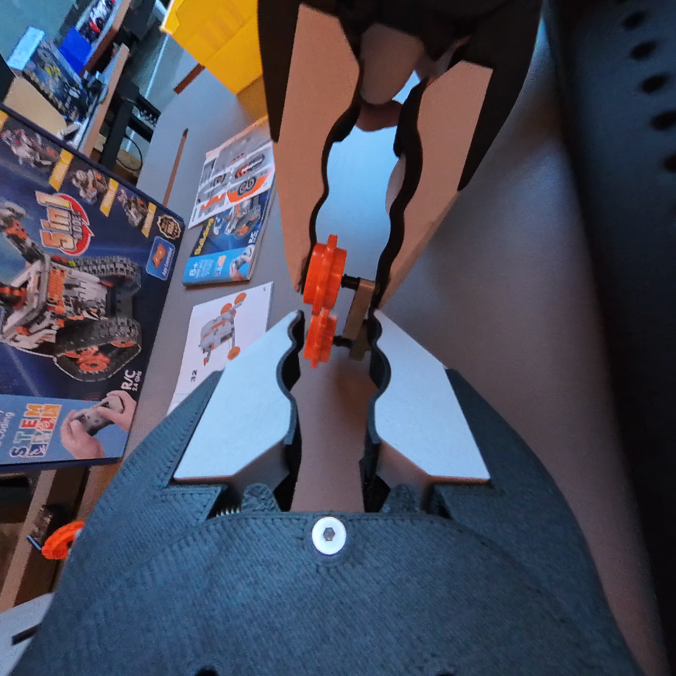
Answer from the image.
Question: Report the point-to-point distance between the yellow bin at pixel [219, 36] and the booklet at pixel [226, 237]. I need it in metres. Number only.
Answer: 0.27

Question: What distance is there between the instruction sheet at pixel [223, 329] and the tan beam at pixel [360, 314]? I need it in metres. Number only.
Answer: 0.19

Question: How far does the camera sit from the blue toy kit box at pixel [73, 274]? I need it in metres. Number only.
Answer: 0.29

